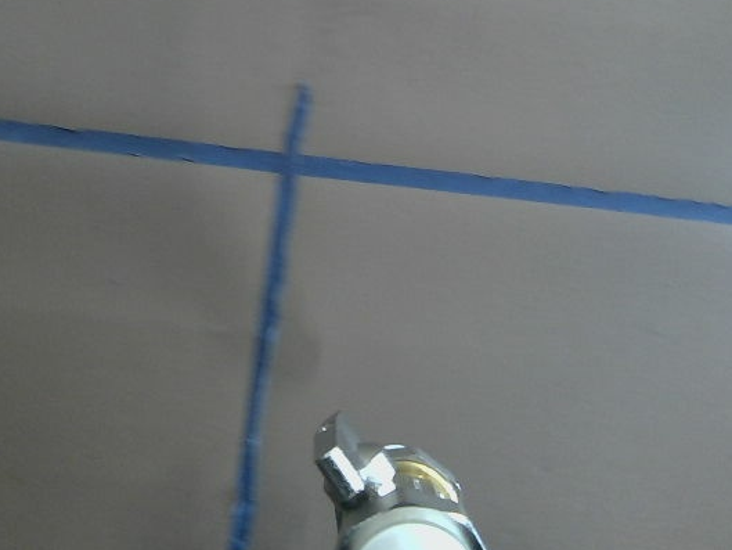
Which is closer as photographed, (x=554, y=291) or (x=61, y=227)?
(x=61, y=227)

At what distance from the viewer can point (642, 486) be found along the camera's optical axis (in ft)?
1.071

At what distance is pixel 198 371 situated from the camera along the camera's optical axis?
0.306 meters

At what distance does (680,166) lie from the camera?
32.3cm

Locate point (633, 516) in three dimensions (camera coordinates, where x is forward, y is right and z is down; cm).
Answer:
(32.6, 13.5, 12.2)

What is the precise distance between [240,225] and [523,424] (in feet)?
0.557

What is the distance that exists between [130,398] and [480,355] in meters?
0.168

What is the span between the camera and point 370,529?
0.585ft

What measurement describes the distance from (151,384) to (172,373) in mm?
11

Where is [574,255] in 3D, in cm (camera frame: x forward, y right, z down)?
(32.0, 10.4, -1.0)

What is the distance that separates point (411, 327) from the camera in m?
0.314

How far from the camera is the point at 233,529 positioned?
1.014 ft

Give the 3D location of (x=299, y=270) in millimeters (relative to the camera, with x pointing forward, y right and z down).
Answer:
(309, -32, -2)

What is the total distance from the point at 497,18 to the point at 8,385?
0.951ft

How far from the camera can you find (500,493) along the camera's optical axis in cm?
32.0

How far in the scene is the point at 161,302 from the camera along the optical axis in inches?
11.96

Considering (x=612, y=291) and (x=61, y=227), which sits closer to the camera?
(x=61, y=227)

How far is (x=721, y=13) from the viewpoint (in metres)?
0.322

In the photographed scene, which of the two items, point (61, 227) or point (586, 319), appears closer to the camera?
point (61, 227)

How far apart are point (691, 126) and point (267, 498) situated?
27.9 centimetres

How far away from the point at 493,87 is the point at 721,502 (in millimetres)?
241
